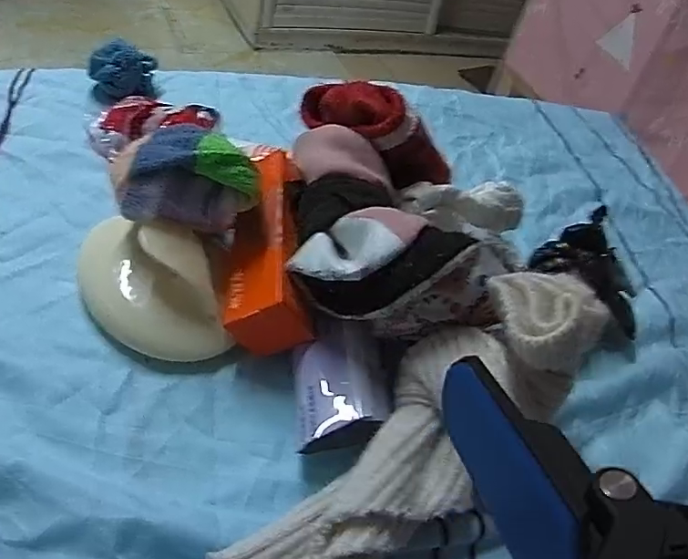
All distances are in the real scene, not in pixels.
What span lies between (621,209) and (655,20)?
126.2cm

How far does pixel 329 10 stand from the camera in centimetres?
190.5

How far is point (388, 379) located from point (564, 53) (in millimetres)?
1605

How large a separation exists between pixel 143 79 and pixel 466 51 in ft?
7.50

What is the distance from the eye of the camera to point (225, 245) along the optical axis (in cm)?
20.8

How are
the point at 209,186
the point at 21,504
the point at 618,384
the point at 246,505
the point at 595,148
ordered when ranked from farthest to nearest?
the point at 595,148 > the point at 618,384 > the point at 209,186 > the point at 246,505 > the point at 21,504

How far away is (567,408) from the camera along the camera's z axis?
0.740ft

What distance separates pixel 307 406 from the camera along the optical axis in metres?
0.18

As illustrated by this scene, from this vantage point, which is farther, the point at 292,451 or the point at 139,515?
the point at 292,451

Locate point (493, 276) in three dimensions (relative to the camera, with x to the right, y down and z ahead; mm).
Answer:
(51, 0, 185)

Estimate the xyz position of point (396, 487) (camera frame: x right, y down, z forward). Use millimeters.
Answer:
(17, 59, 153)

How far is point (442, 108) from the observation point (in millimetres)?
364

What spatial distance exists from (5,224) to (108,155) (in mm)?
67

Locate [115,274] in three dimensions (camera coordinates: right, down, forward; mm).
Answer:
(-86, -1, 200)

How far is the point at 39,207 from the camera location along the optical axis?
0.22 metres

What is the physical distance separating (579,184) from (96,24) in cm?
202.3

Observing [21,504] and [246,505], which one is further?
[246,505]

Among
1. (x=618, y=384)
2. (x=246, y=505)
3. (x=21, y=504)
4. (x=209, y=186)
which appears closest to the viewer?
(x=21, y=504)

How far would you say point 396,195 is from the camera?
22.4 cm

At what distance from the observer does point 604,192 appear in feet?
1.16

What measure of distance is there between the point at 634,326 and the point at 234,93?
0.26 meters

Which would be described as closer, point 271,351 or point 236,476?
point 236,476

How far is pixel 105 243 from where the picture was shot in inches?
8.31
